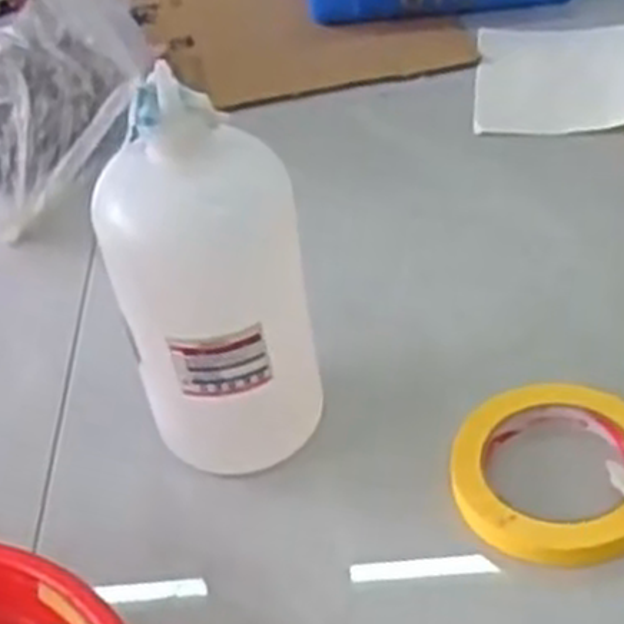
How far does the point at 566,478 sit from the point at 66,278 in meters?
0.36

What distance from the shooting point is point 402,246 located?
72.5 cm

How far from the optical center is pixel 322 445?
607mm

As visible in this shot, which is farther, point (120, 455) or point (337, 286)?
point (337, 286)

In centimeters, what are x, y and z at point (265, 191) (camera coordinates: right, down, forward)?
(-2.1, -5.5, 53.0)

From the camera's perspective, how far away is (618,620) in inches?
20.02

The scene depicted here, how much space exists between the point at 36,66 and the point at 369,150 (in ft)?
0.78

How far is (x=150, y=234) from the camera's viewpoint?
1.712ft

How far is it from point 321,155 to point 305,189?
4.5 centimetres

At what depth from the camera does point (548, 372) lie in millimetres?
630

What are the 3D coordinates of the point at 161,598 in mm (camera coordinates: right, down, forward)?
(-73, 139, 549)

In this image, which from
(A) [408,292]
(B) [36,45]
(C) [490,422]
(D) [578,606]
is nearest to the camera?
(D) [578,606]

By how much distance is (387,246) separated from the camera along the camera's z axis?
0.72m

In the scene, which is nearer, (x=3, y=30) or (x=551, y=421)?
(x=551, y=421)

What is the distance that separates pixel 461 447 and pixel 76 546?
0.666ft

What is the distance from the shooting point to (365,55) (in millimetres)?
913

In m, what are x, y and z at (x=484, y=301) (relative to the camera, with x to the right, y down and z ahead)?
(0.104, -0.006, 0.681)

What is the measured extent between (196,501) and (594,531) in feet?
0.67

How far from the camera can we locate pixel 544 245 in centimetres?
71.6

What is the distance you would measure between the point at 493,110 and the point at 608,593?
41.7 cm

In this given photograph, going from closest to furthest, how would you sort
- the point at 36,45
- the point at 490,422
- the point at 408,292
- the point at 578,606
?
the point at 578,606 < the point at 490,422 < the point at 408,292 < the point at 36,45

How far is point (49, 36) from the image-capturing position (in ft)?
2.68

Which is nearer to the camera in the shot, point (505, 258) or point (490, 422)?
point (490, 422)
